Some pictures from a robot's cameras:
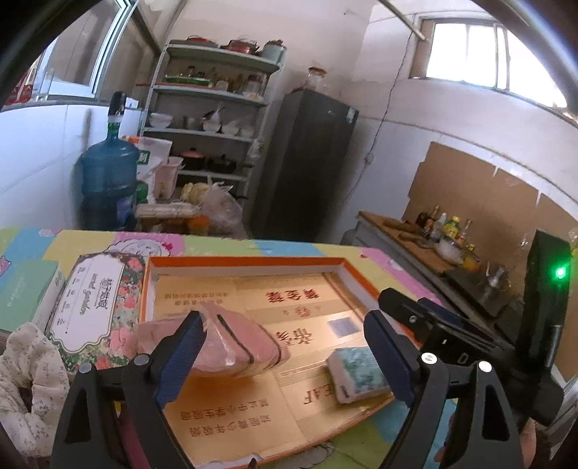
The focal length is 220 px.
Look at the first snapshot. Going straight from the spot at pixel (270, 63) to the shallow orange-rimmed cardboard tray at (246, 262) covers 183.8 cm.
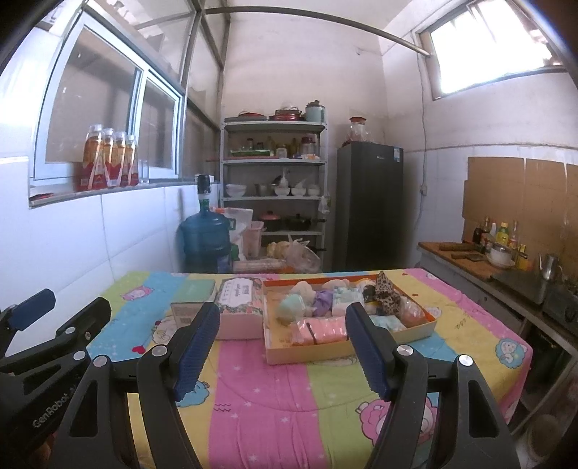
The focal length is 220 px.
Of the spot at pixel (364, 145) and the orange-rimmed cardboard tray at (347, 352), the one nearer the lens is the orange-rimmed cardboard tray at (347, 352).
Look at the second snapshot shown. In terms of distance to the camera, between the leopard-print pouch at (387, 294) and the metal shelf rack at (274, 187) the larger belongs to the metal shelf rack.
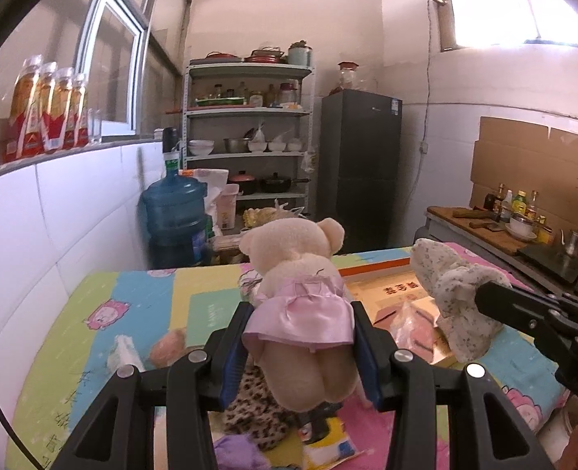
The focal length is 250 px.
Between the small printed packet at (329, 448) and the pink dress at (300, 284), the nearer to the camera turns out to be the pink dress.
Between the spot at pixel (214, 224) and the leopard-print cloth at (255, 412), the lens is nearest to the leopard-print cloth at (255, 412).
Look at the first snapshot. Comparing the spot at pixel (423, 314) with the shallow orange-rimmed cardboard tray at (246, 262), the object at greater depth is the shallow orange-rimmed cardboard tray at (246, 262).
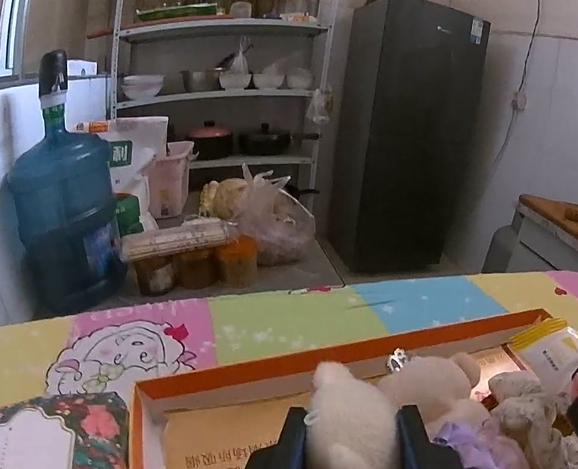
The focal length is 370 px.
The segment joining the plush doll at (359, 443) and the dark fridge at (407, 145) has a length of 174.8 cm.
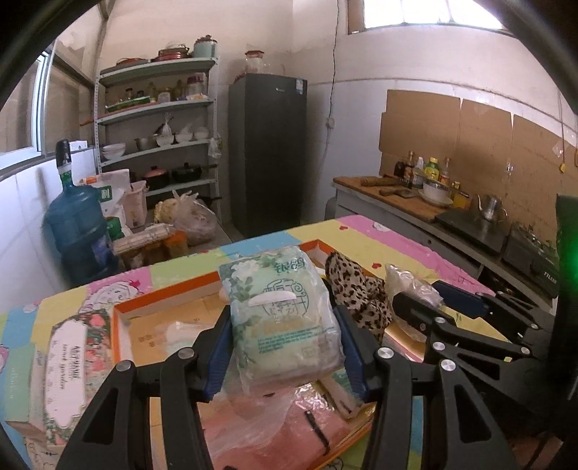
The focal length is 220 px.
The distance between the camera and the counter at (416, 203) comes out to 87.6 cm.
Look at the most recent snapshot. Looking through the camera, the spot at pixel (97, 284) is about 25.9 cm away.
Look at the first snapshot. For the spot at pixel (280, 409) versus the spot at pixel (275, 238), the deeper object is the spot at pixel (275, 238).
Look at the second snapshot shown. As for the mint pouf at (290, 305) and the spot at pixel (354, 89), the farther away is the spot at pixel (354, 89).
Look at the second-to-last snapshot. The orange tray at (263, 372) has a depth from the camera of 19.1 cm.
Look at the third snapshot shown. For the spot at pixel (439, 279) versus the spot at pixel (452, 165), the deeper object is the spot at pixel (452, 165).
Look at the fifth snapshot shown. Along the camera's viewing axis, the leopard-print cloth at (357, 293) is 18.8 cm out.
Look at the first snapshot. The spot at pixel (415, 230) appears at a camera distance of 115.7 cm.
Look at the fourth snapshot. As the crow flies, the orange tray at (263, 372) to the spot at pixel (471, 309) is 20.9 cm.
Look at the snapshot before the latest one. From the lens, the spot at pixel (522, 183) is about 154.6 cm away.
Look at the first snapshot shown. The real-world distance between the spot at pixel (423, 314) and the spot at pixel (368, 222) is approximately 105.2 cm.
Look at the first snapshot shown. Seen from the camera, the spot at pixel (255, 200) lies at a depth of 216.1 cm.
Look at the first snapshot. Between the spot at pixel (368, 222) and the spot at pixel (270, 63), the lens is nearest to the spot at pixel (368, 222).
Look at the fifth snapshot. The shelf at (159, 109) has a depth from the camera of 125.7 cm.
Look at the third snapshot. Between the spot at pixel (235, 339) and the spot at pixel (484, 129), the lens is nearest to the spot at pixel (235, 339).
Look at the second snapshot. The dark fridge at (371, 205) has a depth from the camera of 191.5 cm.
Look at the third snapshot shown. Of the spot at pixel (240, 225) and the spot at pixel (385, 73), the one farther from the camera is the spot at pixel (385, 73).
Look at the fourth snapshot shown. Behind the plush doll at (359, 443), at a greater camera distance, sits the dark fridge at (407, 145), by 158.9 cm.
